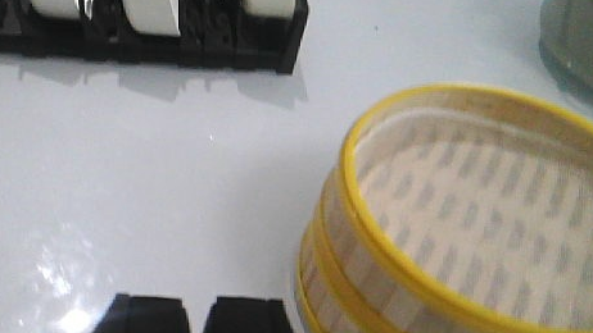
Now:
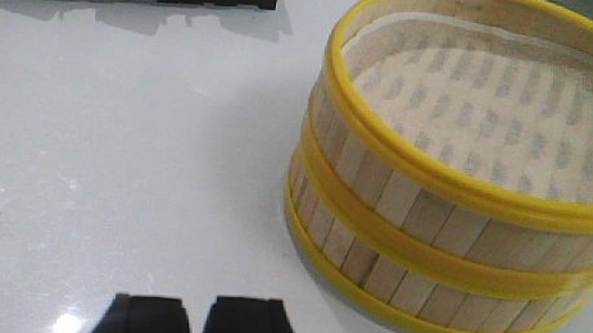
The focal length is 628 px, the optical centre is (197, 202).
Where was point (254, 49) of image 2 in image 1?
[270, 116]
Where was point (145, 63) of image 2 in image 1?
[165, 131]
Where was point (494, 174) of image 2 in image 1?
[495, 282]
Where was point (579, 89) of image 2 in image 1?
[582, 188]
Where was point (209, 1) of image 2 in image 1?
[229, 66]
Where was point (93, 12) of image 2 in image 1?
[116, 76]
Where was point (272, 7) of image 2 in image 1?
[289, 71]
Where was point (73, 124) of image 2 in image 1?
[95, 196]
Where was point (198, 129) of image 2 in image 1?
[214, 203]
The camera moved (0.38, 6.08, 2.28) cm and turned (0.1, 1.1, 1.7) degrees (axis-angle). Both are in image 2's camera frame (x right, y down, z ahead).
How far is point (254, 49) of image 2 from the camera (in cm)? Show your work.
Match in image 1: (270, 116)
Lens distortion: small
With the camera's turn undone = (270, 116) rotated by (-0.1, -1.1, -1.7) degrees = (255, 115)
Disparity in y = 115 − 49 = 66 px
Pixels from centre = 115 − 202 = -87 px
Depth = (focal length × move down − pixels from centre × move ahead) / disparity = (628 × 6.08 − (-87) × 2.28) / 66 = (3818.24 − (-198.36)) / 66 = 4016.6 / 66 = 60.9 cm
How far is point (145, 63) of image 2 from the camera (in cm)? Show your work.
Match in image 1: (165, 131)
Lens distortion: small
With the camera's turn undone = (165, 131) rotated by (-0.1, -1.1, -1.7) degrees = (151, 133)
Disparity in y = 133 − 63 = 70 px
Pixels from centre = 133 − 202 = -69 px
Depth = (focal length × move down − pixels from centre × move ahead) / disparity = (628 × 6.08 − (-69) × 2.28) / 70 = (3818.24 − (-157.32)) / 70 = 3975.56 / 70 = 56.8 cm
